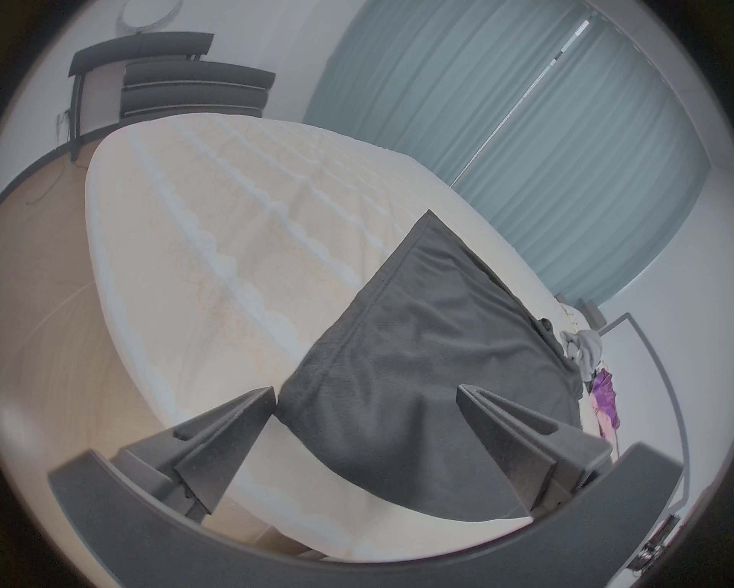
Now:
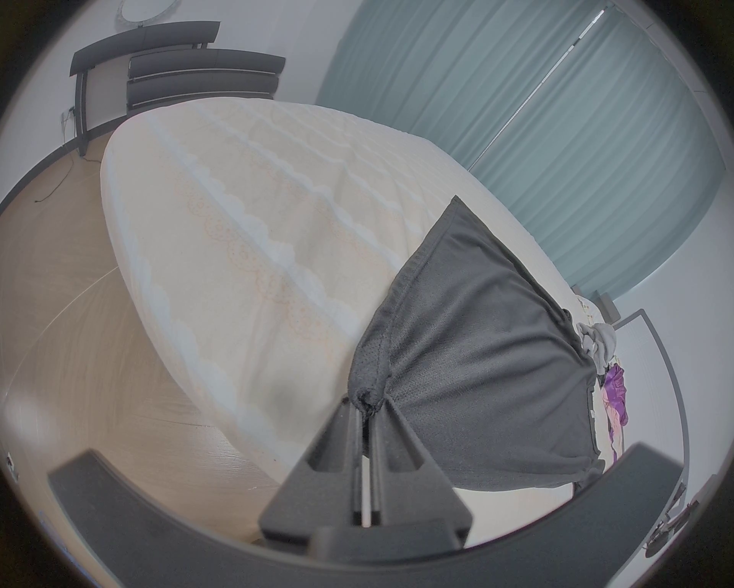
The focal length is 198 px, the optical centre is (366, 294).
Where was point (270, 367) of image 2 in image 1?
[202, 375]
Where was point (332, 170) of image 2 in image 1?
[294, 185]
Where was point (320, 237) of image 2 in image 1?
[268, 251]
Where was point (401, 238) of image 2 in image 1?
[357, 251]
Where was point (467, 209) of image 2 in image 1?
[440, 222]
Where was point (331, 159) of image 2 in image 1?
[296, 174]
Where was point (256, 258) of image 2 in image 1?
[202, 271]
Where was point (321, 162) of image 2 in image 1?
[285, 178]
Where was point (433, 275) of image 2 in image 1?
[387, 287]
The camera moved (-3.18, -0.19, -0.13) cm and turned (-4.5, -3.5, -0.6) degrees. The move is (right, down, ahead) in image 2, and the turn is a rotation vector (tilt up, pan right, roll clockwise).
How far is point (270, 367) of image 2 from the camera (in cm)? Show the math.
Same point in image 1: (202, 375)
Lens distortion: too large to triangulate
Estimated depth ≈ 8.8 cm
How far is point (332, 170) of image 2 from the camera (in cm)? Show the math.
Same point in image 1: (294, 185)
Lens distortion: too large to triangulate
Estimated depth ≈ 20.6 cm
